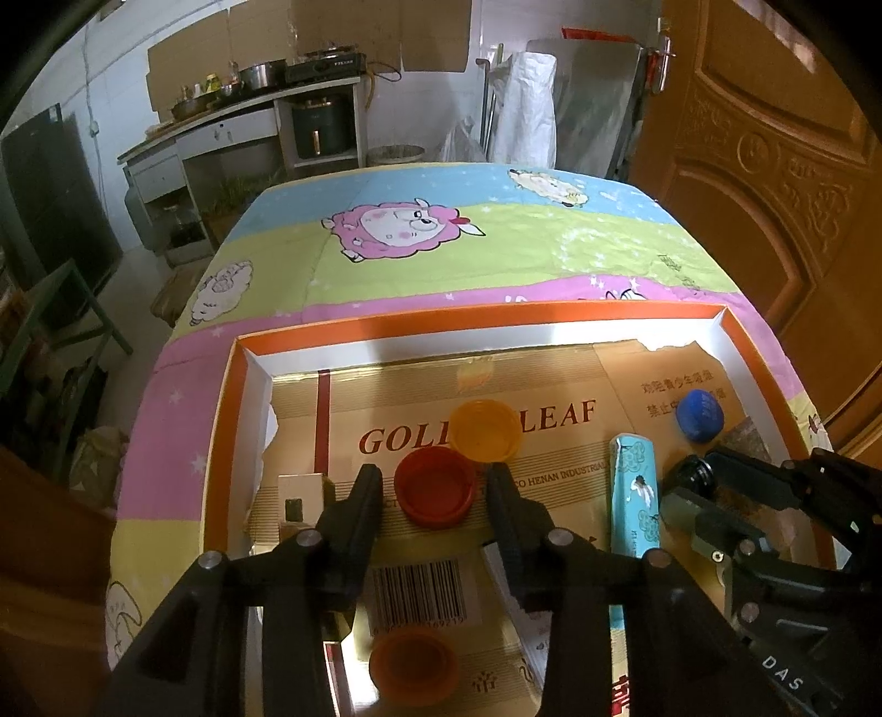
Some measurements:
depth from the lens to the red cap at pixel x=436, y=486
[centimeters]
Estimated at 12 cm.
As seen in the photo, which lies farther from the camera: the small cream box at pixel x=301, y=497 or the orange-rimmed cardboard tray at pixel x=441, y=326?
The orange-rimmed cardboard tray lies farther out.
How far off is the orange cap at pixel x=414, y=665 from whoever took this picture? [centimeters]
That's 8 cm.
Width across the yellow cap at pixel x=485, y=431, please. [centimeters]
Around 3 cm across.
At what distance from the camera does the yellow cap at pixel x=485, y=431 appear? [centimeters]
Depth: 13 cm.
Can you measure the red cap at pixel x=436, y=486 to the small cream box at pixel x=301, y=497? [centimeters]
Just about 5 cm.
